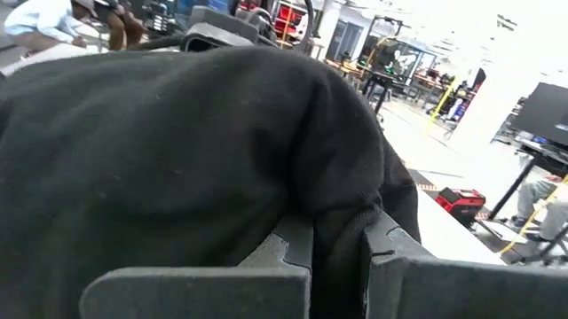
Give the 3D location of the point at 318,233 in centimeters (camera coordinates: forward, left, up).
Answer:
(8.2, -0.9, -2.1)

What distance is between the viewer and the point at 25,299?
0.289 ft

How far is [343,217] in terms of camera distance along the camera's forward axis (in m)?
0.081

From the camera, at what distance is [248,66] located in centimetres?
9.0

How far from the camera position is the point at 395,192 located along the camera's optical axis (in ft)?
0.352

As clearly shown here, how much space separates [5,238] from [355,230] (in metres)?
0.107

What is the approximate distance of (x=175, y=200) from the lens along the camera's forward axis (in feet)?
0.277

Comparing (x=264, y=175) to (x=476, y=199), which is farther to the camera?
(x=476, y=199)

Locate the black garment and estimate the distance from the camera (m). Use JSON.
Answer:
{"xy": [336, 232], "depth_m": 0.080}

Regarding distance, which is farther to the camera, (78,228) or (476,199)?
(476,199)

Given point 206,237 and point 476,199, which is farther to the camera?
point 476,199

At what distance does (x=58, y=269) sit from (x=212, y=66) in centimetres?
7.7

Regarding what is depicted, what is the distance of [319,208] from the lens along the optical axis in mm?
83

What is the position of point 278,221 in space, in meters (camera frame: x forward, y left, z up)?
(0.084, 0.003, -0.018)

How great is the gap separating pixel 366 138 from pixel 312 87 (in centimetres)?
2.3

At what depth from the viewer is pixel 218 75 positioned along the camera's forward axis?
0.089 metres

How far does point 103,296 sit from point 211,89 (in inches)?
2.67

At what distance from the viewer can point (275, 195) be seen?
8.9 centimetres
